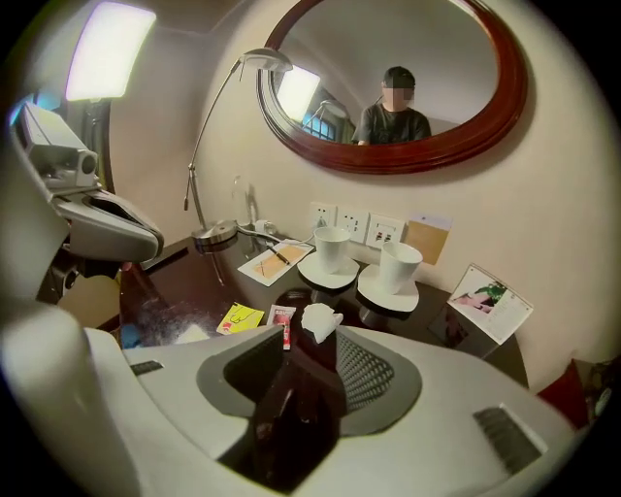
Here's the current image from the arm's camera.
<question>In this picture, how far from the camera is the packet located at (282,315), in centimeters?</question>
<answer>24 cm</answer>
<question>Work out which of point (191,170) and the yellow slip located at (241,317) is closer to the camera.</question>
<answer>The yellow slip located at (241,317)</answer>
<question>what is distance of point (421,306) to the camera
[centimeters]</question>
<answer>26 cm</answer>
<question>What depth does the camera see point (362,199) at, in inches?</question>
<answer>14 in</answer>
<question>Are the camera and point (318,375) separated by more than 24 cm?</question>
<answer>Nope</answer>
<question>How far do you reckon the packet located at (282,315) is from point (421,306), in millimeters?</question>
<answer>290 mm</answer>
